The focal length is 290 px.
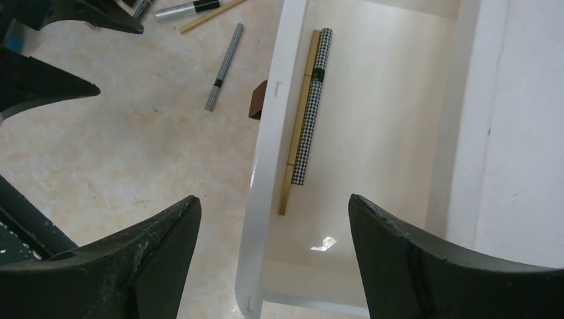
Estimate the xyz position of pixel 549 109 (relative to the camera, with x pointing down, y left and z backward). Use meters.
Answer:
(-0.030, -0.155, -0.165)

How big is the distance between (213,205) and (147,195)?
8.7 cm

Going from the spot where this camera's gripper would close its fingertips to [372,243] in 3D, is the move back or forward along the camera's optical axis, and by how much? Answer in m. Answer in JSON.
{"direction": "back", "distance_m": 0.037}

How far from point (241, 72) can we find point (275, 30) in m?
0.078

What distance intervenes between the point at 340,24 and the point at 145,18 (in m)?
0.291

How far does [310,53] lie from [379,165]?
107mm

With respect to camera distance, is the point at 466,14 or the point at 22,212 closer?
the point at 466,14

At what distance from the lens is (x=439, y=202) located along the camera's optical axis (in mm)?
156

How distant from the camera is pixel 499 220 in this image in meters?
0.158

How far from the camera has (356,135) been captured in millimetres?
235

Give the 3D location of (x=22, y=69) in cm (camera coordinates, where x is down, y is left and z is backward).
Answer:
(-8.5, 23.8, -26.1)

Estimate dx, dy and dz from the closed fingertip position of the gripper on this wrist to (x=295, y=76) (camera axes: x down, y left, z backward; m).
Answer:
(-0.073, -0.012, -0.029)

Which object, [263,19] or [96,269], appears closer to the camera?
[96,269]

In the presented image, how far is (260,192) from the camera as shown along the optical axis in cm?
16.4

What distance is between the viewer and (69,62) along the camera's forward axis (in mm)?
378

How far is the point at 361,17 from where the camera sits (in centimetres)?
24.3

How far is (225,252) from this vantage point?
379 mm

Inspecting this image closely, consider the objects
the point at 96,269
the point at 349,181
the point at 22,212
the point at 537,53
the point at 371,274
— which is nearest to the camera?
the point at 96,269

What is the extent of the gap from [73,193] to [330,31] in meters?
0.368

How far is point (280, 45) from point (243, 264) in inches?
5.08

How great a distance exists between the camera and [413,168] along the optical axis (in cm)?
23.5

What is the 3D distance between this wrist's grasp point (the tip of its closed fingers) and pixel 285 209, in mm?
79

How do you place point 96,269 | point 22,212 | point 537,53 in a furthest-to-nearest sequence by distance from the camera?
point 22,212 → point 537,53 → point 96,269

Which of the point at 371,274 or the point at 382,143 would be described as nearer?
the point at 371,274

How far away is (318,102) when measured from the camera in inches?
9.11

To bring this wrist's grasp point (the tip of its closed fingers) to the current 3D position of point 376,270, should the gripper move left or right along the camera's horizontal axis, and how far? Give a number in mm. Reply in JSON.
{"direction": "right", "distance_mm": 40}

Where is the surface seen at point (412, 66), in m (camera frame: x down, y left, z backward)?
(-0.081, -0.110, -0.242)
